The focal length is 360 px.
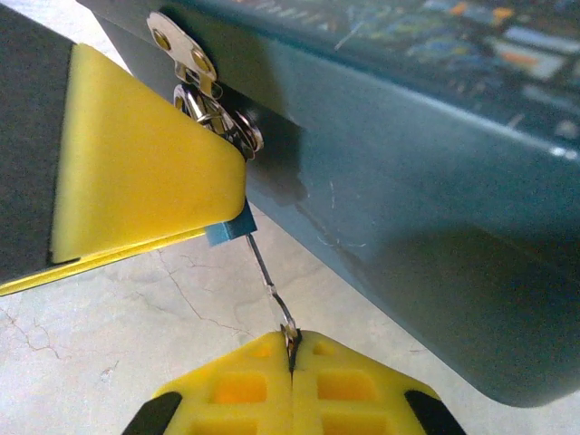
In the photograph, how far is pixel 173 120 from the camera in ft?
0.22

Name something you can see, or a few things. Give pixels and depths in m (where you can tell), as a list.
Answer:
- tin [407, 172]
- clasp [186, 58]: 0.076 m
- key [266, 274]: 0.150 m
- padlock [232, 234]: 0.084 m

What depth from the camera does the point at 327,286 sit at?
139 millimetres

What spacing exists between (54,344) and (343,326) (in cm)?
15.6

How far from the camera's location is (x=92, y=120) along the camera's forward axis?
5.5 centimetres

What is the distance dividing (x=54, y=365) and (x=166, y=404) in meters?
0.16

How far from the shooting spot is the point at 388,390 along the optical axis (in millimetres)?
64

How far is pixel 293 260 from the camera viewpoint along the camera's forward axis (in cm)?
15.0

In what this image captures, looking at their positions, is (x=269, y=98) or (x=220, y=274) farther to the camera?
(x=220, y=274)

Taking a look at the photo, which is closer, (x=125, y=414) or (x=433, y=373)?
(x=433, y=373)

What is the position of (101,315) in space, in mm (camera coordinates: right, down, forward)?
(-95, 50, 181)

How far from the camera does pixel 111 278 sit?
0.619 feet

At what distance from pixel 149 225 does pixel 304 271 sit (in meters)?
0.09

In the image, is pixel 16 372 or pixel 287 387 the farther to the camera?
pixel 16 372

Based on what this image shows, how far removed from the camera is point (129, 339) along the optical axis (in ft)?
0.55

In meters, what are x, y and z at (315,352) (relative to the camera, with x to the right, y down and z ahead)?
(0.007, 0.031, 0.081)

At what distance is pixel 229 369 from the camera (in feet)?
0.24

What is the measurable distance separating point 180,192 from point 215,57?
0.089 feet
